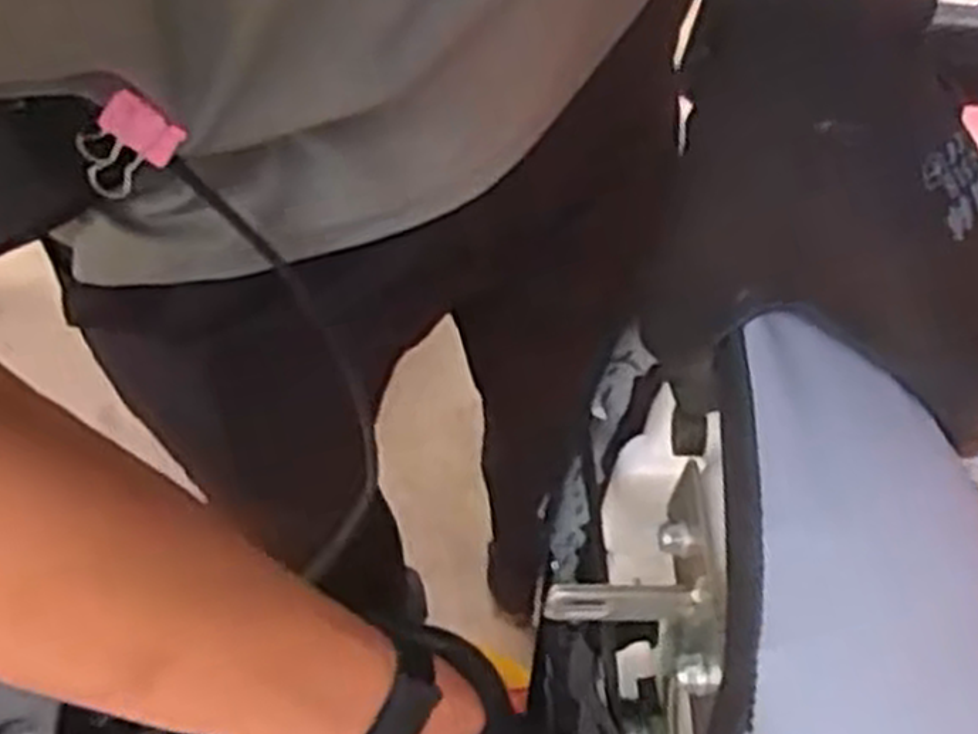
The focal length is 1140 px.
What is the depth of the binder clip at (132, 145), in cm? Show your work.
Endpoints: (165, 114), (97, 196)
Actual size: about 3.5 cm
Apparent size = sqrt((165 - 97)^2 + (196 - 114)^2) = 107 px
Depth = focal length * actual size / apparent size = 1140 * 3.5 / 107 = 37.3 cm
